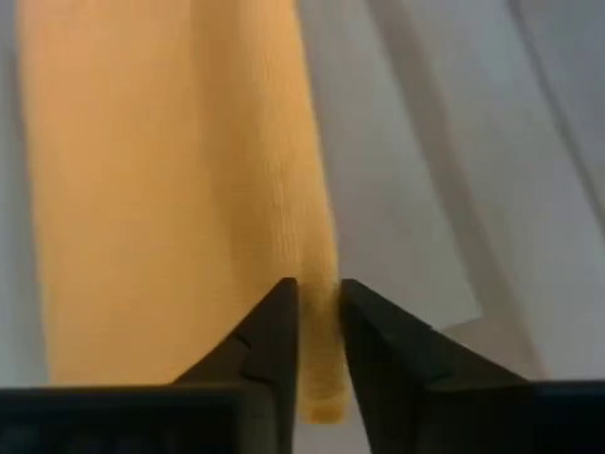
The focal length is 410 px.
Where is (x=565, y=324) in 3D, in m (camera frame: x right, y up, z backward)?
(0.082, -0.031, -0.130)

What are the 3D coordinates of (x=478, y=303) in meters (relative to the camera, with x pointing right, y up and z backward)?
(0.056, -0.024, -0.132)

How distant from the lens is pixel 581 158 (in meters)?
0.13

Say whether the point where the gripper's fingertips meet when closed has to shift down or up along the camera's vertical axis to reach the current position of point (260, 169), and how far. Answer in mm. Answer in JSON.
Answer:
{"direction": "up", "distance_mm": 37}

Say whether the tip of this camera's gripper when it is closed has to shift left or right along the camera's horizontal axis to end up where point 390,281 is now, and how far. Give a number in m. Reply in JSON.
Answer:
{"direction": "right", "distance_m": 0.021}

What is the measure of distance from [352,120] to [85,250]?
0.328ft

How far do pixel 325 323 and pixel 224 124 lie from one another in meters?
0.07

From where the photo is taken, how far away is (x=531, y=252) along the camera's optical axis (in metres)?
0.13

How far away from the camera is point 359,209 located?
136 millimetres

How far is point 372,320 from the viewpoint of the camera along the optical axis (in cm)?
8.0

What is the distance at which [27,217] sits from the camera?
0.467ft

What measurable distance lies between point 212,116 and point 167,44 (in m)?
0.03

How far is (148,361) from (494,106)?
14.1cm

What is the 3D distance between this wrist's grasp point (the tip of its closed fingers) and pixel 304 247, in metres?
0.02

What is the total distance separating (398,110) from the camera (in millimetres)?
138

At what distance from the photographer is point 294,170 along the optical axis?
127 millimetres

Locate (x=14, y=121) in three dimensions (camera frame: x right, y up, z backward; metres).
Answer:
(-0.105, 0.038, -0.145)

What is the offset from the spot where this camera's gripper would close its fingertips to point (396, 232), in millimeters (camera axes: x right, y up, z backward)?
(23, 17, -26)

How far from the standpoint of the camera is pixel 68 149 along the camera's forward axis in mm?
138

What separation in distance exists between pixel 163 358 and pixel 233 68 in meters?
0.10

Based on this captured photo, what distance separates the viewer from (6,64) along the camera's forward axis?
5.84 inches

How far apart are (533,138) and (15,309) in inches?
7.32
